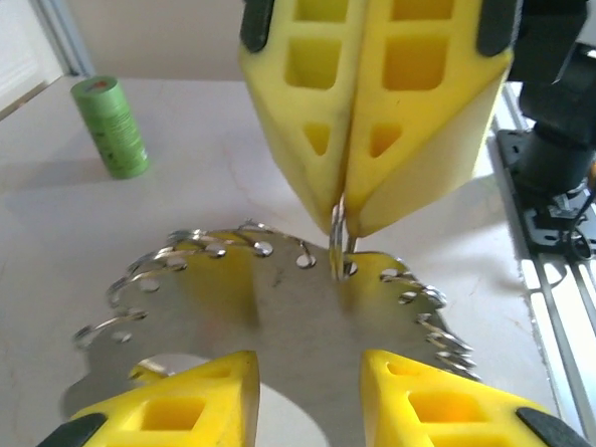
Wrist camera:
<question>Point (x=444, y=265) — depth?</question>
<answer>354 millimeters</answer>
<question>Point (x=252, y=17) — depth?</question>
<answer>79 millimeters</answer>
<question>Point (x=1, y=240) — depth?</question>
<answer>412 millimeters</answer>
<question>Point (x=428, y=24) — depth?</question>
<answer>69 millimeters</answer>
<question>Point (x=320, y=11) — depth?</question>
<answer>79 millimeters</answer>
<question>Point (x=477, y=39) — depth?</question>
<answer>67 millimeters</answer>
